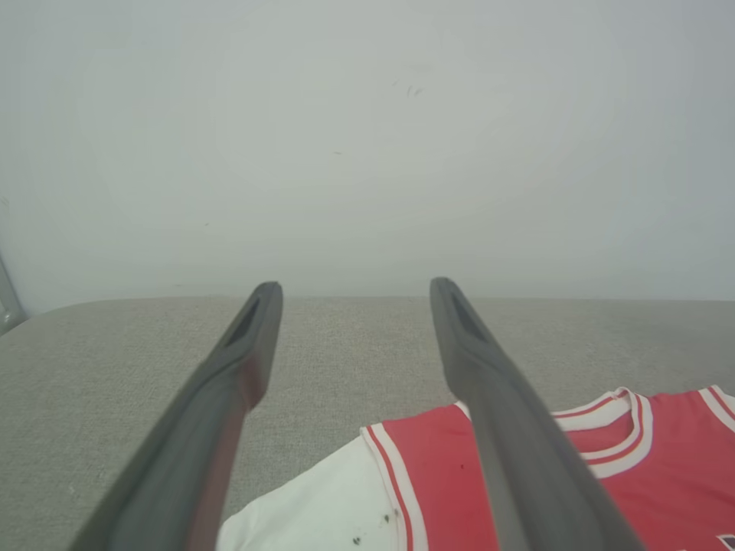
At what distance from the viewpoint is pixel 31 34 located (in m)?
0.467

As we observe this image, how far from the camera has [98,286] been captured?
638 millimetres

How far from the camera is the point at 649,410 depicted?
0.311m

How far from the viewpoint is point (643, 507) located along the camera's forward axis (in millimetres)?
232

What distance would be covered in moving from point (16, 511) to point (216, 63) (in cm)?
51.6

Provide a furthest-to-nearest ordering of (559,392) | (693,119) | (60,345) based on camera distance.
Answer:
(693,119), (60,345), (559,392)

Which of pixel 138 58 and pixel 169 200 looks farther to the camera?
pixel 169 200

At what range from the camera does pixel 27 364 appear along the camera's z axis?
357 millimetres

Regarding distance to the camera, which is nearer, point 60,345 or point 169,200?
point 60,345

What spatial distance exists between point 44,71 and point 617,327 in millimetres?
812

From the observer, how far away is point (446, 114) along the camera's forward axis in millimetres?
545

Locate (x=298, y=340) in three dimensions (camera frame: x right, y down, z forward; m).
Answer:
(-0.071, 0.067, 0.394)

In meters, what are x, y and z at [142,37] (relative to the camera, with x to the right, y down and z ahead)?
(-0.298, -0.315, 0.481)

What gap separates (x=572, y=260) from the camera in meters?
0.661

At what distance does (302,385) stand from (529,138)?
19.42 inches

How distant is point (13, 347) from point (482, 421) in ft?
1.648

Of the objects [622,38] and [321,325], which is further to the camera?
[622,38]

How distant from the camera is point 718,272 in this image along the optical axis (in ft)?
2.286

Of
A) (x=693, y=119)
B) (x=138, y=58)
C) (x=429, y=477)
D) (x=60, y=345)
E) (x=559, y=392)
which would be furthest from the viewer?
(x=693, y=119)

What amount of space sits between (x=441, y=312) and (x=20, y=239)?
0.768 m

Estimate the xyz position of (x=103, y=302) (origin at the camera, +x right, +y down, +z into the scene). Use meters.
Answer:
(-0.343, 0.035, 0.489)

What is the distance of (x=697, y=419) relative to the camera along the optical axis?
29.7cm
